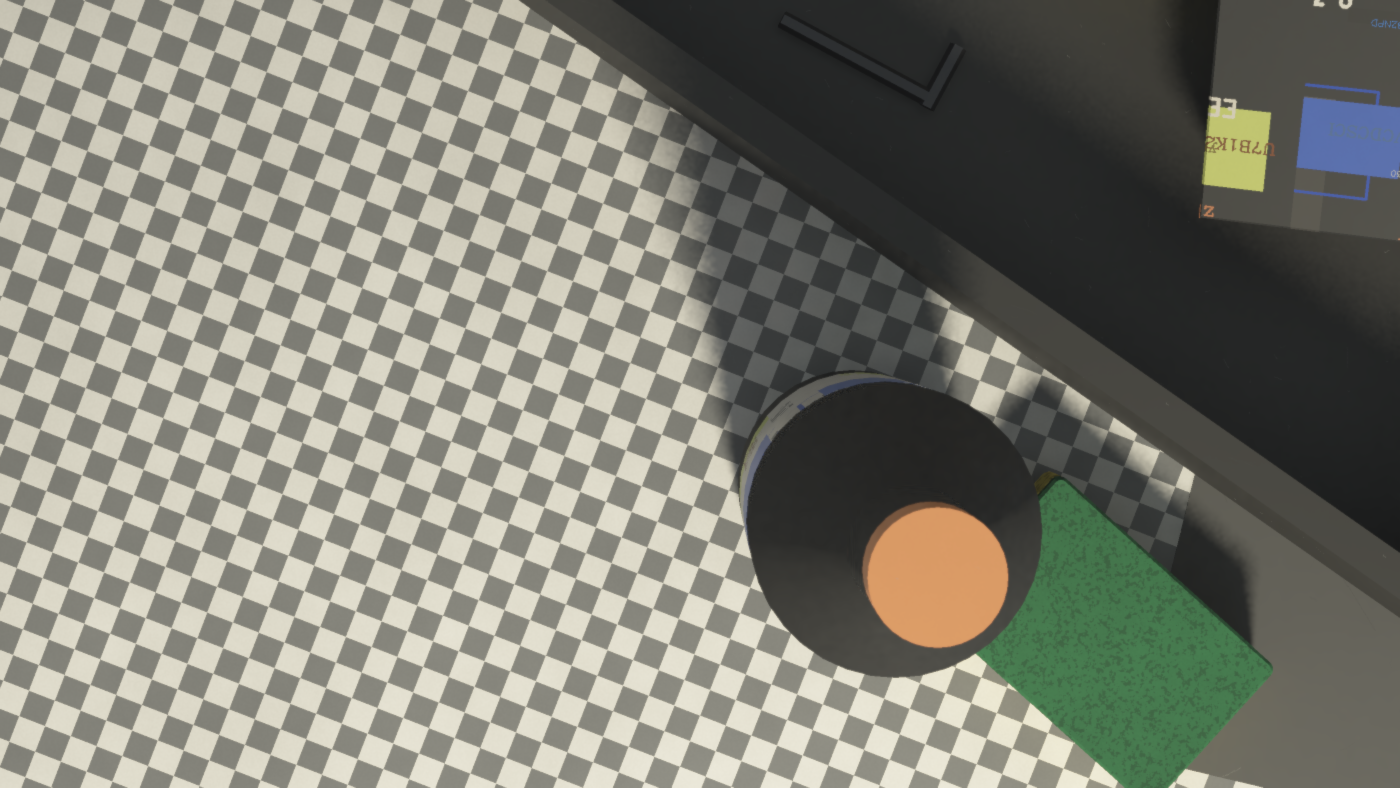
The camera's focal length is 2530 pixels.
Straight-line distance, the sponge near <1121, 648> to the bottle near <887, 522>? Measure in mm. 285 millimetres
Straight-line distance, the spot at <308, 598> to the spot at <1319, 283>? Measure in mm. 351 millimetres
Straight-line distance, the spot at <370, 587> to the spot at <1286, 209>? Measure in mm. 321 millimetres
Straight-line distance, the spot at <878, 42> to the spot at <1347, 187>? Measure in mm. 160 millimetres
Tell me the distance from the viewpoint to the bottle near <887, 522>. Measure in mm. 550 millimetres
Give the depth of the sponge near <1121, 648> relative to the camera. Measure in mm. 813 millimetres
